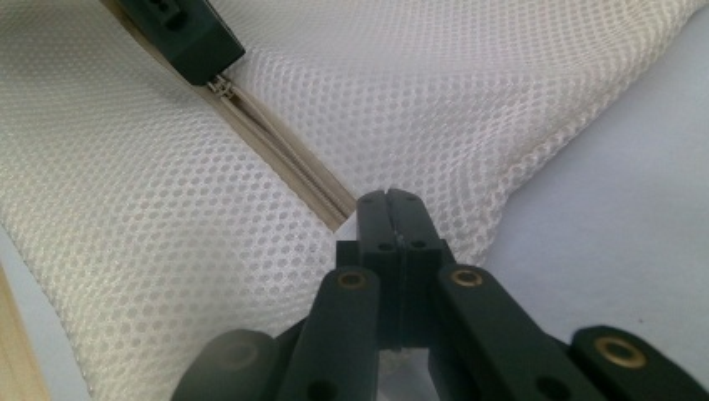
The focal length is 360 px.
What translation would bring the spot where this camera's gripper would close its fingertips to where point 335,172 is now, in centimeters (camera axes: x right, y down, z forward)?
(-1.4, -1.4, -0.6)

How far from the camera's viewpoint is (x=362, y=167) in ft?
0.344

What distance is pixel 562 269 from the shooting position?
0.108 m

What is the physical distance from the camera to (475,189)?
0.311 feet

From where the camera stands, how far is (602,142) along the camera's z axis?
0.424ft

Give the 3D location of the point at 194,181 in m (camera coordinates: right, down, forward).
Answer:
(-0.044, -0.005, 0.101)

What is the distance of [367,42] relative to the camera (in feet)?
0.520

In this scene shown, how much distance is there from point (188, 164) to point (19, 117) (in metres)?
0.071

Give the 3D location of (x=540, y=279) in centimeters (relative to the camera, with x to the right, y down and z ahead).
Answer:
(5.5, 2.4, 10.7)

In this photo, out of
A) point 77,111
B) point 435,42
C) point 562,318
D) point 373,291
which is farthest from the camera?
point 435,42

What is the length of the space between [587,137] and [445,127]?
0.198ft

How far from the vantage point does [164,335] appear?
3.13 inches

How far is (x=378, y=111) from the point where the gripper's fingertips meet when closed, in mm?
34

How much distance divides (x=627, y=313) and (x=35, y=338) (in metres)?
0.171

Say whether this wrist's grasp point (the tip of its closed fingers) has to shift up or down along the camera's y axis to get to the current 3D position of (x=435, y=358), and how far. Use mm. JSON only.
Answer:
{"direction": "down", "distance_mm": 25}

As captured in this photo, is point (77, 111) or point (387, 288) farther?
point (77, 111)

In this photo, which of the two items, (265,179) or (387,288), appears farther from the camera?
(265,179)

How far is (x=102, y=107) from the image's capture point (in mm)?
130

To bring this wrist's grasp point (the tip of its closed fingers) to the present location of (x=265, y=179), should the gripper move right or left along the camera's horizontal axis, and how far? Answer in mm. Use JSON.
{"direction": "left", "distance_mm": 34}

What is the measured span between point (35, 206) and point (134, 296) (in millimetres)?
44

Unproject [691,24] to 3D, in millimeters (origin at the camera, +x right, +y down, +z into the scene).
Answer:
(145, -76, 156)

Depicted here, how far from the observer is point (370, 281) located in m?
0.066

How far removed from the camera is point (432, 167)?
0.336ft

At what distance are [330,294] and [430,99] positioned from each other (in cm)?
7.5

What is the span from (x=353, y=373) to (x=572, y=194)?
10.6 cm

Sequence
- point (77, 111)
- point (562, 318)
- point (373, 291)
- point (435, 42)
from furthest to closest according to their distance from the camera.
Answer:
point (435, 42) > point (77, 111) > point (562, 318) > point (373, 291)

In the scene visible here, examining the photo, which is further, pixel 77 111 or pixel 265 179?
pixel 77 111
